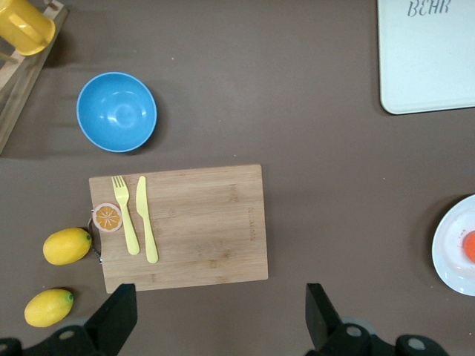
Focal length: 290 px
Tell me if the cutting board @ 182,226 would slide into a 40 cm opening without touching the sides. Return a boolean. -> True
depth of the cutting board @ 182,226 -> Approx. 56.3 cm
